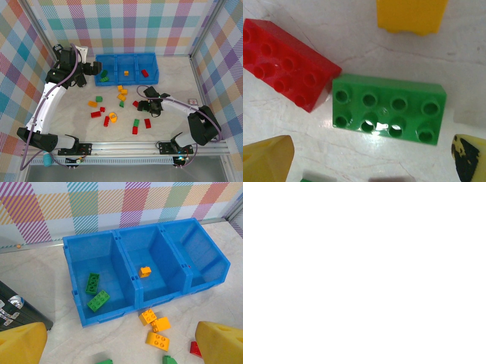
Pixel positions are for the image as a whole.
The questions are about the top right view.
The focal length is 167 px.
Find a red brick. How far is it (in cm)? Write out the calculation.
Position in the image: (282, 74)
Opposite edges: (268, 84), (298, 39)
Apparent size = √((298 - 268)² + (84 - 39)²) = 54 px
Real size ≈ 3.5 cm
Depth = focal length × real size / apparent size = 167 × 3.5 / 54 = 10.8 cm
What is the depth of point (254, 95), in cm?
13.9
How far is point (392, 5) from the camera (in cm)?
7.7
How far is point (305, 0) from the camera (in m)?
0.11
